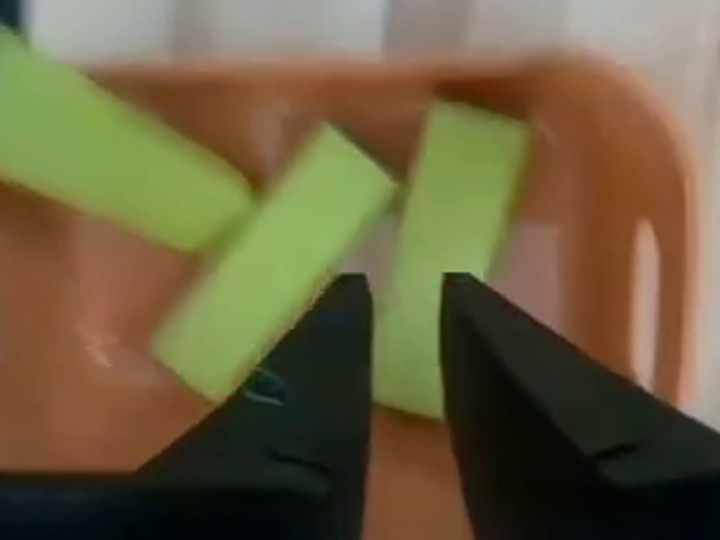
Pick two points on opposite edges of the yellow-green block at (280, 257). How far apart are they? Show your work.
Real size ≈ 6.9 cm
Edges: (182, 380), (363, 155)
Apparent size = sqrt((363 - 182)^2 + (380 - 155)^2) = 289 px
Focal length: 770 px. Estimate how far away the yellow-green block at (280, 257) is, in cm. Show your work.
Depth = focal length * real size / apparent size = 770 * 6.9 / 289 = 18.4 cm
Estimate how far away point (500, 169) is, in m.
0.18
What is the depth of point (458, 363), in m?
0.09
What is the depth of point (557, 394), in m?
0.07
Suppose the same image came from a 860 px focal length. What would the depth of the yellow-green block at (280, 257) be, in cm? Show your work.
Depth = focal length * real size / apparent size = 860 * 6.9 / 289 = 20.5 cm
